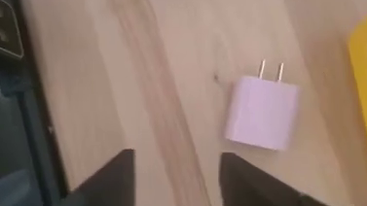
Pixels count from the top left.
Comparing how far point x=336, y=149 and point x=6, y=56 are from the camera, the farther is point x=336, y=149.
Going straight from the black frame rail at x=30, y=124 to point x=321, y=151 covers 208 mm.
Seen from the camera, the black frame rail at x=30, y=124 lies at a depth of 222 mm.
The camera's distance to point x=78, y=165 comes out to 222 mm.
